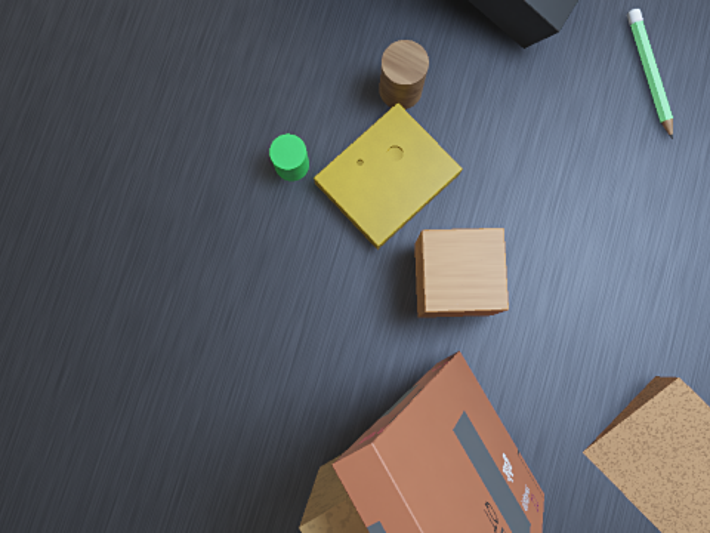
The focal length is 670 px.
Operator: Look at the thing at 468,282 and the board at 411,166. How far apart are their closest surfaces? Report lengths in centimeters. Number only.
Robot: 1.4
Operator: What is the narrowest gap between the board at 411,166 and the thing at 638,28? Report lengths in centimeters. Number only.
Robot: 14.5
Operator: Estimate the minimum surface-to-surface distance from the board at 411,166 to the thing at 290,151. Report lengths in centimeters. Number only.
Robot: 0.9
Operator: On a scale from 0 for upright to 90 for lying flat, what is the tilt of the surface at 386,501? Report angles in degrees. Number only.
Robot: 70
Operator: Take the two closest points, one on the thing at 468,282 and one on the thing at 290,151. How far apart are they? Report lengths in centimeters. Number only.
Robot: 8.9
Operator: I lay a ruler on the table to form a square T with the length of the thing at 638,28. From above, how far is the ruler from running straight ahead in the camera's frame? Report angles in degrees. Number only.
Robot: 77
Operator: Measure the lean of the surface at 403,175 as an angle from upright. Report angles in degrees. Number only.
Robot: 90
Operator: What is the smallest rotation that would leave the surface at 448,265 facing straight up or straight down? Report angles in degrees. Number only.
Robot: 0
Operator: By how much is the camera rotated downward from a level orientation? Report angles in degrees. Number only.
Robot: 82
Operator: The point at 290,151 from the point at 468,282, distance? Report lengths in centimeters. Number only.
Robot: 14.3
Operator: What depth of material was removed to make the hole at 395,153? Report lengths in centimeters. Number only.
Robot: 0.3
